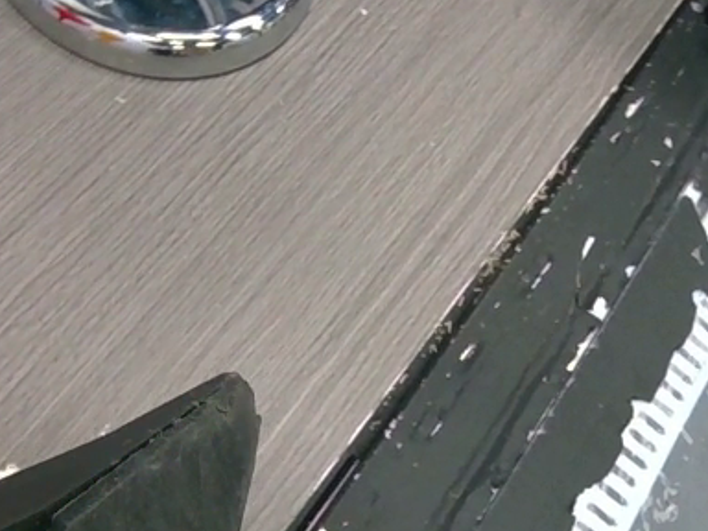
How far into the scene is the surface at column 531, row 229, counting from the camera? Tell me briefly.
It's about 40.9 cm away.
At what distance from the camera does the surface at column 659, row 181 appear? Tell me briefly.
It's 43.2 cm away.
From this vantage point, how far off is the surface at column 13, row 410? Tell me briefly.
Somewhere near 34.1 cm.
